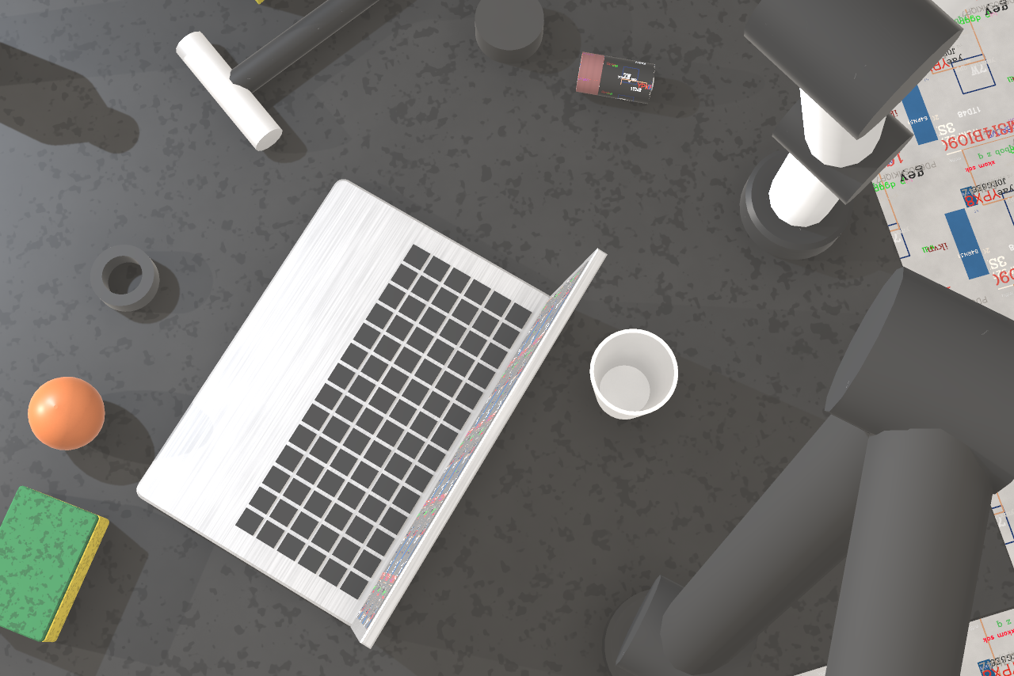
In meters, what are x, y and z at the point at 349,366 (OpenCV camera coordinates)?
(-0.124, 0.023, 1.114)

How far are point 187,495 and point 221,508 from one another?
1.13 inches

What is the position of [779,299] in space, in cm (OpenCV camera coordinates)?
(22.1, -3.1, 114.4)

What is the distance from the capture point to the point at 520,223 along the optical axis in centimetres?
115.5

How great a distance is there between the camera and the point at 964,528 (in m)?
0.538

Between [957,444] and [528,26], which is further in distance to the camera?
[528,26]

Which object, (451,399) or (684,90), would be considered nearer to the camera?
(451,399)

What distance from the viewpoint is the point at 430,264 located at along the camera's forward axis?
113.3 cm

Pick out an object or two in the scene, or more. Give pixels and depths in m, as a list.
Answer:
- cup [633,374]: 1.124 m
- cap [508,28]: 1.164 m

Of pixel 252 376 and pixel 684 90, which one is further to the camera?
pixel 684 90

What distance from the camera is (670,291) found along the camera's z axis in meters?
1.144

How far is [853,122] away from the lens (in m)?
0.632

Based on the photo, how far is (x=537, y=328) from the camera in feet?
3.402

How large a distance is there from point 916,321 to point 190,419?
70.1 centimetres

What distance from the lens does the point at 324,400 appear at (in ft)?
3.632

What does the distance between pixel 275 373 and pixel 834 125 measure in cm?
51.7

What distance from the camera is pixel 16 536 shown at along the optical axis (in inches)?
41.61

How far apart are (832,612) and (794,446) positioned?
132mm
